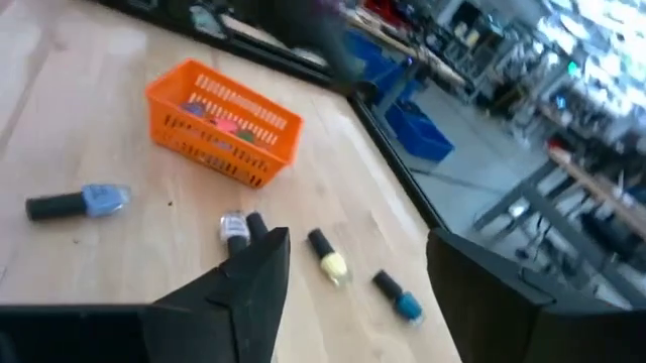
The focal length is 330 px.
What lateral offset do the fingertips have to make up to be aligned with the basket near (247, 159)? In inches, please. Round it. left by 4 in
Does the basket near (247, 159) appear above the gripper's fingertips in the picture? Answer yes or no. yes
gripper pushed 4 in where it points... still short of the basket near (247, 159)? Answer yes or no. yes
